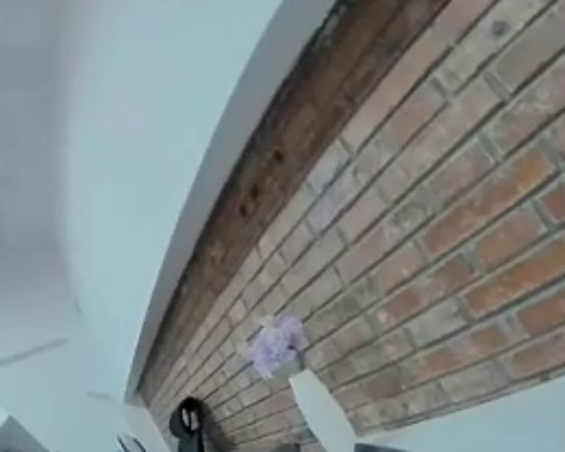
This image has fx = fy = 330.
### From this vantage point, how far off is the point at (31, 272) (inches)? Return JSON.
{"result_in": 110.0}

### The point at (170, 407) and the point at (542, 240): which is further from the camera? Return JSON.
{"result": "point at (170, 407)"}

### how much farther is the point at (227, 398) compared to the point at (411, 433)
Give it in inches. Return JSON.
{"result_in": 26.1}

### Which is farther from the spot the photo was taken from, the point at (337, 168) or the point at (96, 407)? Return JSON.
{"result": "point at (96, 407)"}

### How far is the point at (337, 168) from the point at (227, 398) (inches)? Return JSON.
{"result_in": 40.4}

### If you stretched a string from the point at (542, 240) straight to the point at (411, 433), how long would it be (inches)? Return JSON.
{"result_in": 17.2}

